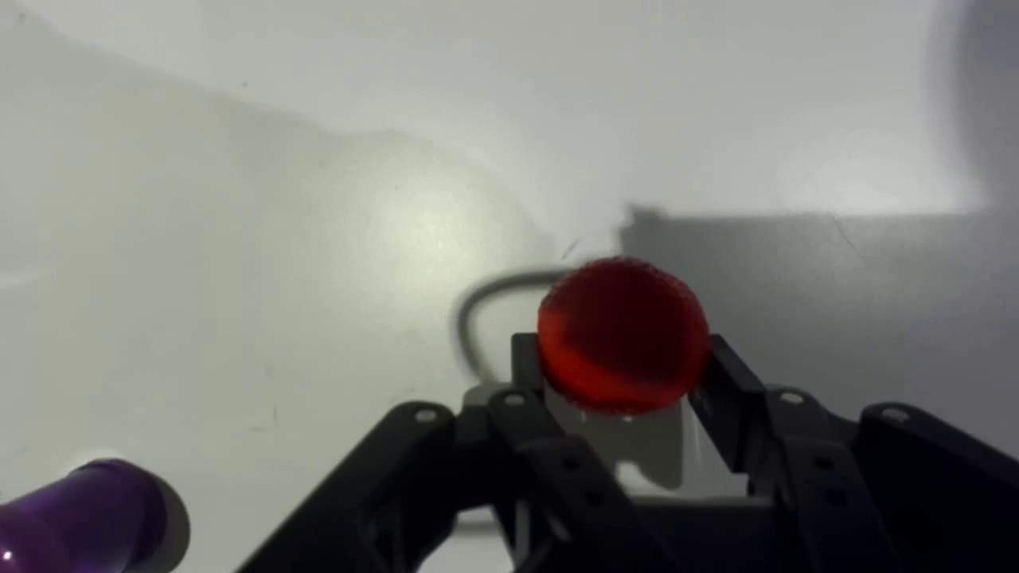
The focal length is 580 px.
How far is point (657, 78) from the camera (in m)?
0.200
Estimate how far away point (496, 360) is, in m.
0.214
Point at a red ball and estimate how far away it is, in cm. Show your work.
Location: (622, 329)
Opposite edges: (540, 352), (706, 320)
Size in the image = sqrt((706 - 540)^2 + (352 - 320)^2) = 169 px
Physical size ≈ 4.3 cm
Distance from the camera = focal length * physical size / size in the image = 580 * 4.3 / 169 = 14.8 cm
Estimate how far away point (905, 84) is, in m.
0.191
